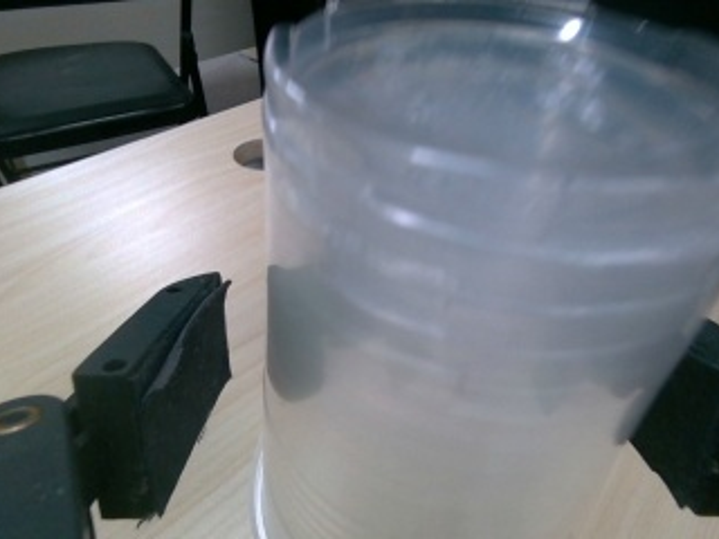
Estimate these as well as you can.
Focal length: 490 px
(1) Is point (144, 108) nearer the camera than point (219, 209), or is it the reverse?
Solution: Point (219, 209).
(2) I'd like to know which is nearer the camera: point (82, 295) or point (167, 409).
Solution: Point (167, 409).
(3) For this photo, is point (28, 104) or point (225, 212) closer to the camera?
Solution: Point (225, 212).
